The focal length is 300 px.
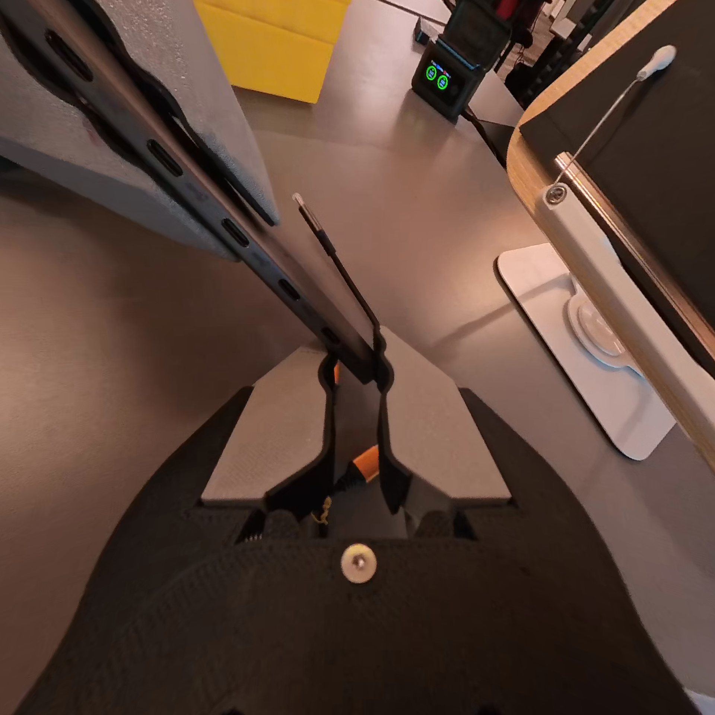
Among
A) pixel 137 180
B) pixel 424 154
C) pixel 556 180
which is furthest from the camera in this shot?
pixel 424 154

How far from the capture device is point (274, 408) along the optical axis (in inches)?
3.40

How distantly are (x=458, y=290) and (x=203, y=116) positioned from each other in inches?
9.11

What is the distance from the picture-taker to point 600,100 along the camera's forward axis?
0.641 feet

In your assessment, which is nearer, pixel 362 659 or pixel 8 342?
pixel 362 659

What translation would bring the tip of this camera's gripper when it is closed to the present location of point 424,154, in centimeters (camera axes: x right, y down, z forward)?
(7.7, -21.7, 18.9)

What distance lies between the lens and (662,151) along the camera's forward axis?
0.594 ft

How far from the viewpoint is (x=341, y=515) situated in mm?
160

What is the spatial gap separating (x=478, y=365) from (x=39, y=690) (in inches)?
9.71

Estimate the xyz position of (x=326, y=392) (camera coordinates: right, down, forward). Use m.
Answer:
(-0.010, 0.011, 0.094)

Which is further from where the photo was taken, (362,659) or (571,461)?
(571,461)

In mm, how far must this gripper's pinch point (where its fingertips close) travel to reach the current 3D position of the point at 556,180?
168

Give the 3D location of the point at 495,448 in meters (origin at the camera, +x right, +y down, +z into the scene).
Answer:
(0.034, 0.023, 0.075)

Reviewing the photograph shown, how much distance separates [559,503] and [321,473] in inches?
2.03

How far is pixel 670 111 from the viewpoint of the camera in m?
0.18

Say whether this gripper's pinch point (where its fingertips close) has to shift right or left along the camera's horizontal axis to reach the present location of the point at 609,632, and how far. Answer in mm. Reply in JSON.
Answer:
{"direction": "right", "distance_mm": 39}

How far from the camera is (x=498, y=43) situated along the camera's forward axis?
1.197 ft

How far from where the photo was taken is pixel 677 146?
177mm

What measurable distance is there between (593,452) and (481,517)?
0.836 feet

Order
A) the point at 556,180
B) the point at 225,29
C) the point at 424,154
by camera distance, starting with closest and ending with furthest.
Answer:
the point at 556,180 → the point at 225,29 → the point at 424,154

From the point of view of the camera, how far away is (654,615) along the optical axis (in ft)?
0.67

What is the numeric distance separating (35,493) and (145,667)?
132mm

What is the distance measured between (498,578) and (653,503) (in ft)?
1.02

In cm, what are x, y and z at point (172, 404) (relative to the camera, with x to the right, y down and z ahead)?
(-9.3, 2.4, 15.2)

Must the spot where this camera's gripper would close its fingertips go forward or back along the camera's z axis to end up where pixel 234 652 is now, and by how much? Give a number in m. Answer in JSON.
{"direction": "back", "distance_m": 0.112}

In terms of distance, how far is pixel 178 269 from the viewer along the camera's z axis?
0.595 feet

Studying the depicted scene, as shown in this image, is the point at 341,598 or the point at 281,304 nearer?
the point at 341,598
